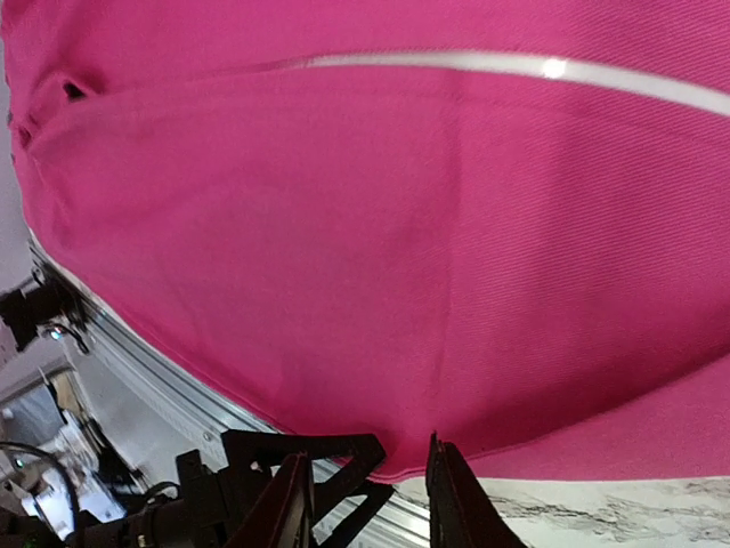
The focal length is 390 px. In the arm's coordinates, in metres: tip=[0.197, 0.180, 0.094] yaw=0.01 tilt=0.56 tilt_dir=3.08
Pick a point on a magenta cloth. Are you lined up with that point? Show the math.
Magenta cloth: at (342, 228)
Going straight down, the gripper lands at: (462, 327)
Offset right in the picture: about -0.056 m
Offset up in the picture: about 0.035 m
Picture right, in the arm's axes = (cos(yaw), sin(yaw)) = (cos(0.01), sin(0.01)) = (1.000, 0.010)
Picture up, in the arm's axes = (-sin(yaw), cos(yaw)) = (-0.010, 1.000)
Move = offset right * picture right + offset up * picture up = -0.056 * (1.000, 0.010) + 0.035 * (-0.010, 1.000) = (-0.056, 0.034) m
Goal = tip + move = (0.197, 0.180) + (-0.056, 0.034) = (0.141, 0.214) m
Length of the move = sqrt((-0.056)^2 + 0.034^2) = 0.066 m
Lined up (within 0.02 m)? 0.066 >= 0.02, so no
